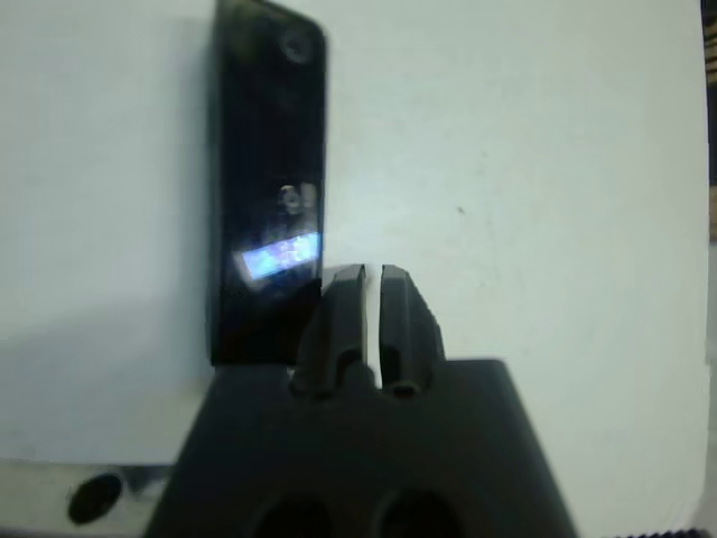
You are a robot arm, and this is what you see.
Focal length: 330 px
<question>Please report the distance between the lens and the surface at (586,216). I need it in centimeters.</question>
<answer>21.2 centimeters.</answer>
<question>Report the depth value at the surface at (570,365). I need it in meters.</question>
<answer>0.217 meters.</answer>
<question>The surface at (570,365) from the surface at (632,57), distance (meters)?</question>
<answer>0.224 meters.</answer>
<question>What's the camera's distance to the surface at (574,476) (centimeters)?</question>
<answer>23.3 centimeters.</answer>
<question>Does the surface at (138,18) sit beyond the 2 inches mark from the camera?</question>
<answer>Yep.</answer>
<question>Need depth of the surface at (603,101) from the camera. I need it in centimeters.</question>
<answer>21.2 centimeters.</answer>
